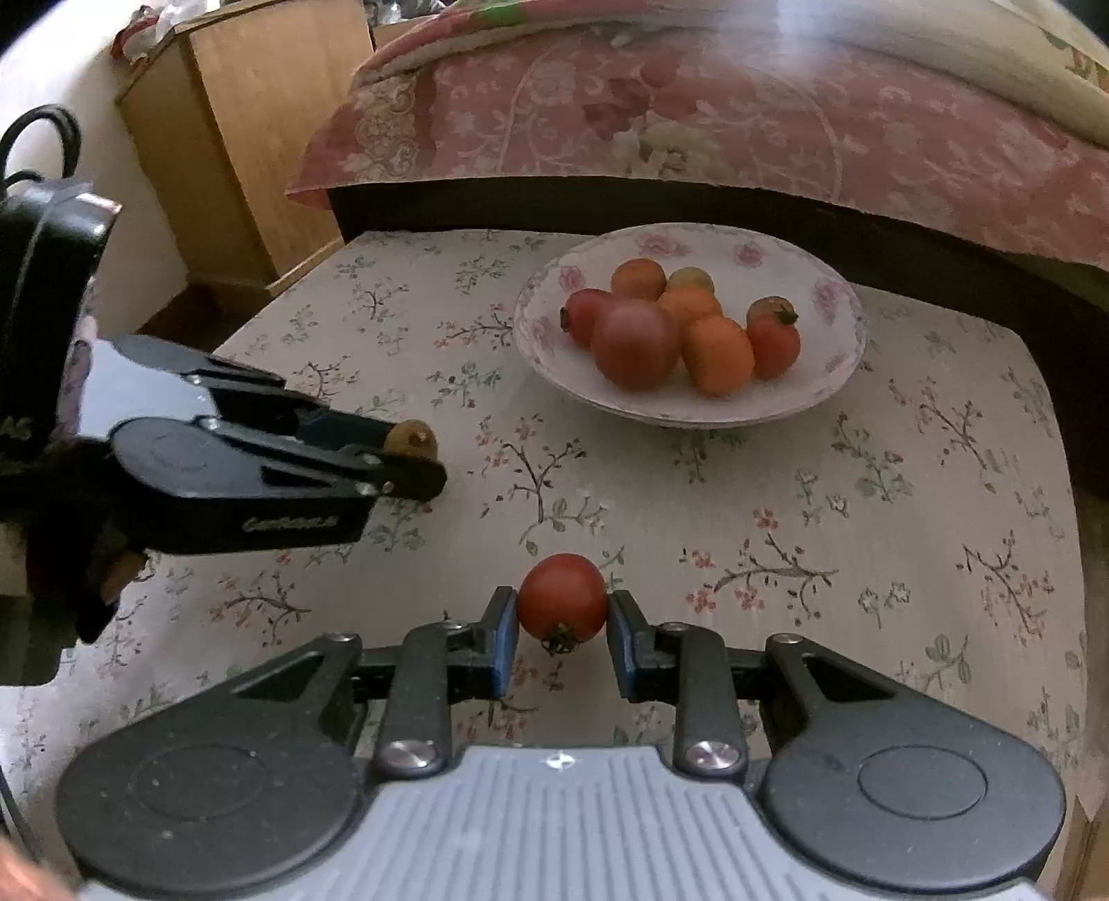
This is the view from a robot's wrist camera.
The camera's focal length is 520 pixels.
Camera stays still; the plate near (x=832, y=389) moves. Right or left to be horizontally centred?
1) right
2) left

2

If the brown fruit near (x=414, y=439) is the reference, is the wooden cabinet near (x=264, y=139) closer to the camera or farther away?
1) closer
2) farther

2

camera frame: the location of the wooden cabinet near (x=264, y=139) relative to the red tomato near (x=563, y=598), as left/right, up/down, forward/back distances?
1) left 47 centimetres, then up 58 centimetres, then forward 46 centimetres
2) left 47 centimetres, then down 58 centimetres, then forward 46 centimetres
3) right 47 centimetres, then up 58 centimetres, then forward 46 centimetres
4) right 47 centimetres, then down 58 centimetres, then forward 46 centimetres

1

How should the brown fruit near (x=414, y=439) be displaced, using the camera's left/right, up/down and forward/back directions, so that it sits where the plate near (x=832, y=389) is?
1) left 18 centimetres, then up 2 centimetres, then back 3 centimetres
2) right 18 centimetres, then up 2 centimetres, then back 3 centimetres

2

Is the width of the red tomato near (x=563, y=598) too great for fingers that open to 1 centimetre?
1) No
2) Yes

2

